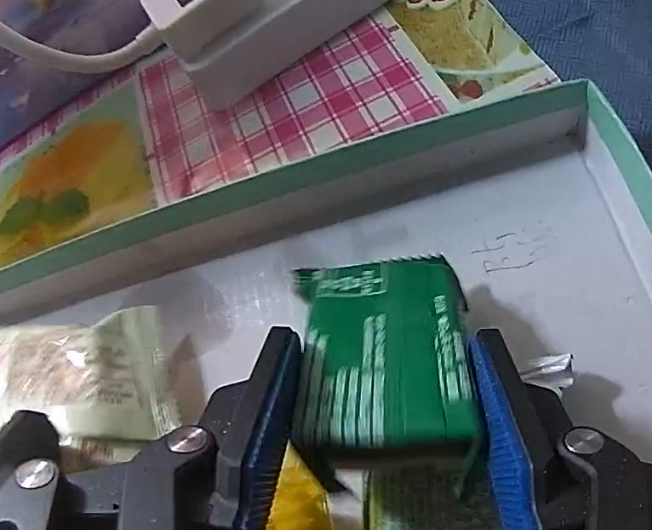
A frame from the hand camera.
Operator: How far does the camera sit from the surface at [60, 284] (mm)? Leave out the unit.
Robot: 207
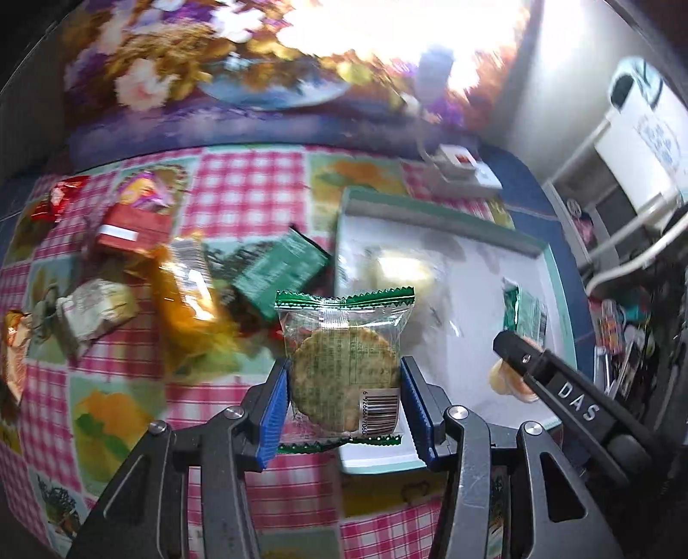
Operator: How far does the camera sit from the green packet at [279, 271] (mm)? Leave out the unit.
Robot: 191
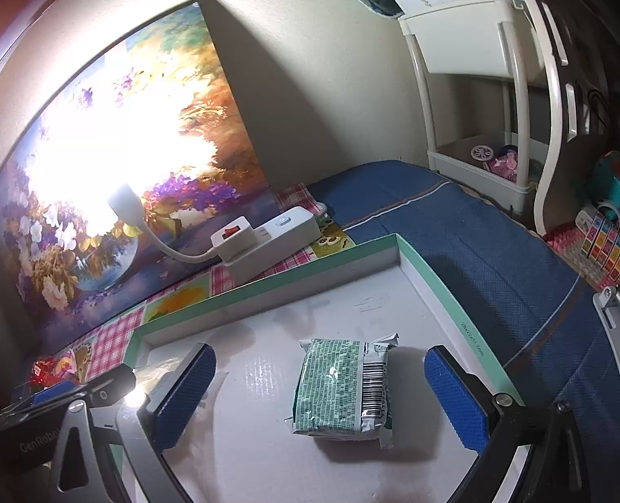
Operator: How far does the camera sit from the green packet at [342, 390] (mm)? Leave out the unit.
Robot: 122
